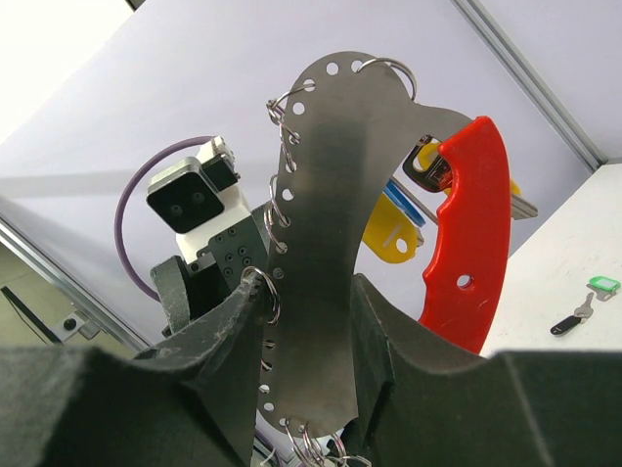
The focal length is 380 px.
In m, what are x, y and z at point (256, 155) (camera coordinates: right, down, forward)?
(-0.116, -0.167, 0.814)

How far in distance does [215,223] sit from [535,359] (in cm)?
26.1

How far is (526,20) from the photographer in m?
0.75

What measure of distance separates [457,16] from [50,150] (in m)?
0.91

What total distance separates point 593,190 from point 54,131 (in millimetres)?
1121

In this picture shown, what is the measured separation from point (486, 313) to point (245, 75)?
773 millimetres

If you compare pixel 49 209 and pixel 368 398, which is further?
pixel 49 209

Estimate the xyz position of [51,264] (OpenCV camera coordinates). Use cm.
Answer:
(-53.9, 6.5, 78.3)

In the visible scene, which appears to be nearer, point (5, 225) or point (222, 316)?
point (222, 316)

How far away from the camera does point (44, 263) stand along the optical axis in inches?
30.51

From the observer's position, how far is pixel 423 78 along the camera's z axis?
2.729 feet

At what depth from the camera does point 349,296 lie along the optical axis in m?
0.14

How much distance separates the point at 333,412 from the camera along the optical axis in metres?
0.15

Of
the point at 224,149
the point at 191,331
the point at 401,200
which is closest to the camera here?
the point at 191,331

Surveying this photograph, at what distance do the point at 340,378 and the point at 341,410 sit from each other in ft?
0.05

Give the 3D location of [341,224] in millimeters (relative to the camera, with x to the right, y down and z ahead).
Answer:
(11, -3, 137)

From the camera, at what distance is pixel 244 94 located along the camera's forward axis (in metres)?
0.80

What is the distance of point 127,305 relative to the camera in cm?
81.9

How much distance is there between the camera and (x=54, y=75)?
1.98 meters

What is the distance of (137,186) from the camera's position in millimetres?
792

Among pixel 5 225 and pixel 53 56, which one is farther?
pixel 53 56

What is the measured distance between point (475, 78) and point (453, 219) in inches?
33.34

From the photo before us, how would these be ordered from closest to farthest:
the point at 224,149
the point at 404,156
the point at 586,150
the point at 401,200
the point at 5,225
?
the point at 404,156 → the point at 401,200 → the point at 224,149 → the point at 5,225 → the point at 586,150
